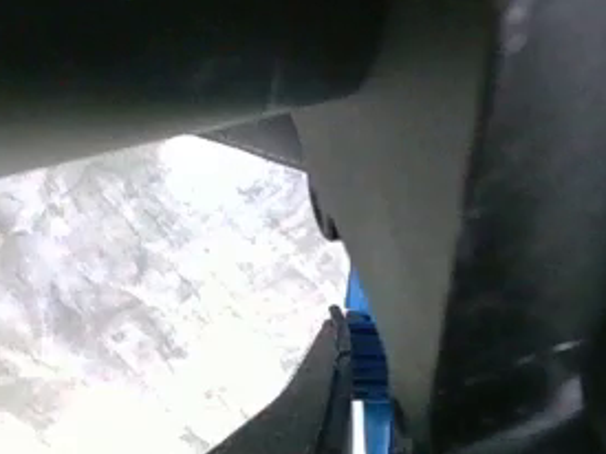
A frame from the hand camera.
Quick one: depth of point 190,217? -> About 6.9 inches.
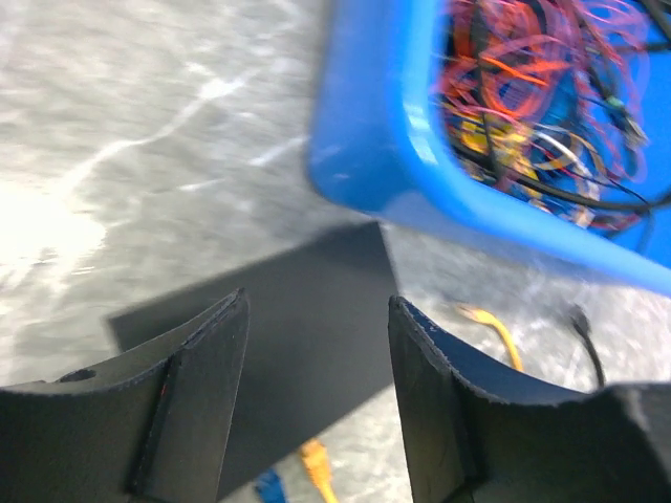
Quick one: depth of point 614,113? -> About 13.2 inches.
